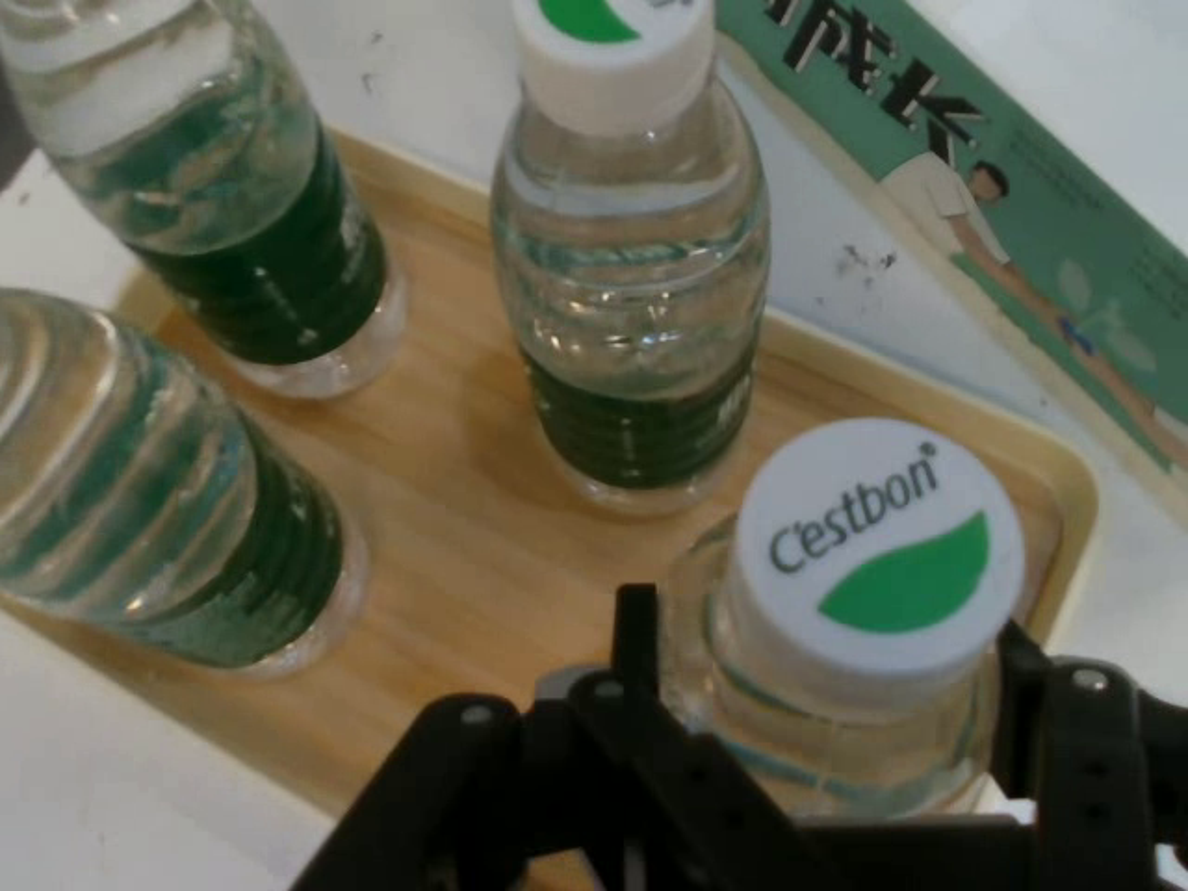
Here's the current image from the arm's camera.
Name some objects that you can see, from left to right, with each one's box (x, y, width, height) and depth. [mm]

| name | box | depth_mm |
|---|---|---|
| wooden tray | [22, 141, 1075, 674] | 341 |
| green book | [718, 0, 470, 475] | 319 |

